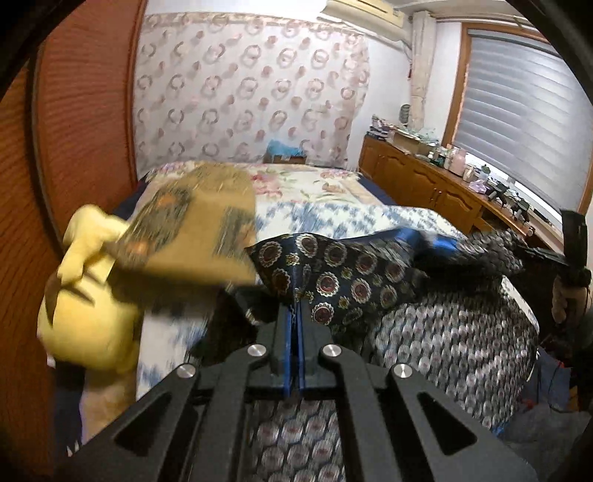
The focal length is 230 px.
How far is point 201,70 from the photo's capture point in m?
1.376

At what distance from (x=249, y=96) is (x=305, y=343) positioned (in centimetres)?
212.7

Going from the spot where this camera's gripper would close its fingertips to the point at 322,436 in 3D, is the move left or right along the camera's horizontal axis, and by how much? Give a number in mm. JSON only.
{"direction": "right", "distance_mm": 22}

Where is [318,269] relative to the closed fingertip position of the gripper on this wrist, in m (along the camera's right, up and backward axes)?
(0.015, 0.021, -0.002)

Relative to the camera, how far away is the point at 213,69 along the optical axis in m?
1.408

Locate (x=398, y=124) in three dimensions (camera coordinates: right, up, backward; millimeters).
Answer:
(1195, 1400, -2143)

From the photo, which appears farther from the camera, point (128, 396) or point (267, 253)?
point (128, 396)

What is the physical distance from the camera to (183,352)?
18.1 cm

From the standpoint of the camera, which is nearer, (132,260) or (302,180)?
(132,260)

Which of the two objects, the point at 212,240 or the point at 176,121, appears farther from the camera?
the point at 176,121

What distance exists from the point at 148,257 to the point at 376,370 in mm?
223

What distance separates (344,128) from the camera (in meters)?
2.046

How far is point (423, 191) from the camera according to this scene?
1.567 metres

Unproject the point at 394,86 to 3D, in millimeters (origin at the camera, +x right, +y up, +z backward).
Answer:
(1102, 1750, -1864)

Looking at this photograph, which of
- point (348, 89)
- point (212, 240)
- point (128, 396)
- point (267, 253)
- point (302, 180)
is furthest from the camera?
point (348, 89)

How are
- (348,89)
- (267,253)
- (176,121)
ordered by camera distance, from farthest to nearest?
(348,89) > (176,121) > (267,253)

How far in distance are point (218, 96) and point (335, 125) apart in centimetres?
116.6

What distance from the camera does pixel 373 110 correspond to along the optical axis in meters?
2.029

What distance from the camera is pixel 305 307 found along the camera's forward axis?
4.16 inches

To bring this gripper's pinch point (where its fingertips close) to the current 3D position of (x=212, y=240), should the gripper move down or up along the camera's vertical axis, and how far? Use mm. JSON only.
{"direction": "up", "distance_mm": 41}

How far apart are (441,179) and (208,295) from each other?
1753mm

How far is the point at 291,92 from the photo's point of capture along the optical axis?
68.58 inches

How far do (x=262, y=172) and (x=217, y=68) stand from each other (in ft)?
3.778

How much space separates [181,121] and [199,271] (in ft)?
6.596

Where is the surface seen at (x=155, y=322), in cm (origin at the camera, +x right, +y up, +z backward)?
(-14.5, -8.0, -19.7)

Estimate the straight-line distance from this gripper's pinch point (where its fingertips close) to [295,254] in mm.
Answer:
30

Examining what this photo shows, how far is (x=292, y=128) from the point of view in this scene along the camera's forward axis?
1961 millimetres
